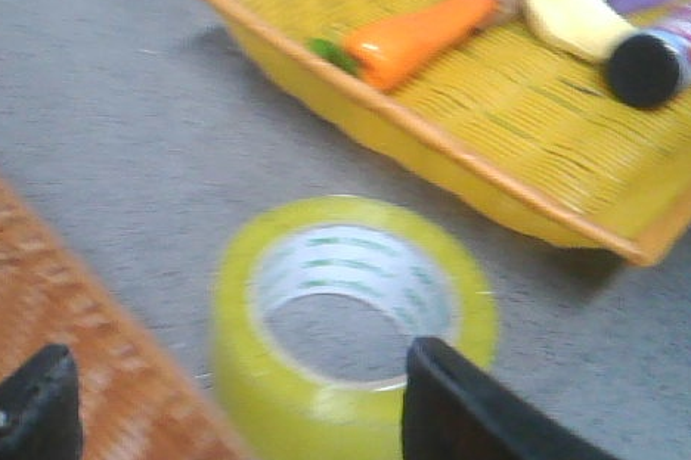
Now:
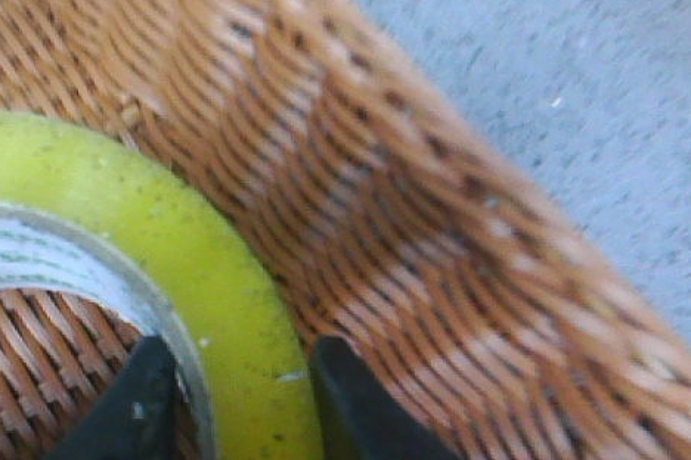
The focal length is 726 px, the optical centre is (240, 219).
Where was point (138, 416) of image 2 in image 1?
on the gripper
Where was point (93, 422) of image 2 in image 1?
on the gripper
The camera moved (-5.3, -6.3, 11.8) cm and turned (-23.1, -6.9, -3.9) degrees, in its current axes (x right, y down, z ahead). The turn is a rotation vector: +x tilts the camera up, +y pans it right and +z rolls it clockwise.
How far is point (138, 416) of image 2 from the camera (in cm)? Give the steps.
Match in image 1: it moves with the camera, so can't triangulate
Depth by eye ≈ 9.1 cm
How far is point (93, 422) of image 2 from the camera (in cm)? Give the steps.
Match in image 1: it moves with the camera, so can't triangulate
Depth by eye ≈ 8.5 cm
